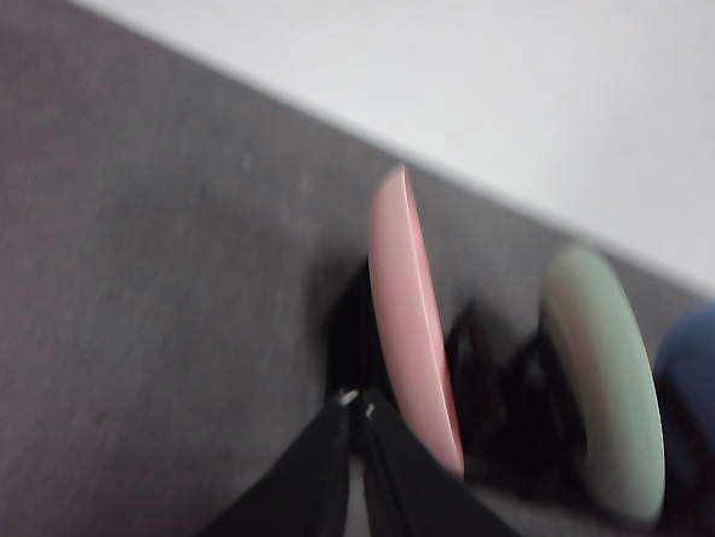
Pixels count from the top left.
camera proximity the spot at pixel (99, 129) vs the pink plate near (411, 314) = The pink plate near (411, 314)
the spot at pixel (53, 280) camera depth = 35 cm
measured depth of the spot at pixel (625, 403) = 31 cm
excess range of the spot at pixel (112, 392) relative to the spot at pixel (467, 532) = 25 cm
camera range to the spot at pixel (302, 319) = 43 cm
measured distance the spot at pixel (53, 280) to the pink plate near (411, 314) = 24 cm
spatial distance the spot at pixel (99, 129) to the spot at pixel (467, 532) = 51 cm
